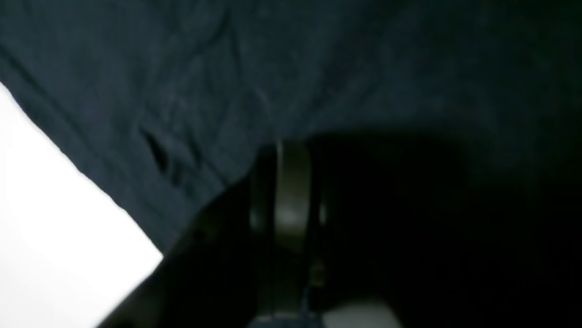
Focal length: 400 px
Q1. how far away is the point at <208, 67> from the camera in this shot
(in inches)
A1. 6.3in

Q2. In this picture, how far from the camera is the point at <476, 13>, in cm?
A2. 10.5cm

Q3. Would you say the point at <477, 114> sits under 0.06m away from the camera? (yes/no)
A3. No

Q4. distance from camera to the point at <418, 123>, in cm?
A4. 11.7cm

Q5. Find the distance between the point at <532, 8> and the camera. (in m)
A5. 0.098m

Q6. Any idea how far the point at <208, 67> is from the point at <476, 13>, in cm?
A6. 9.8cm

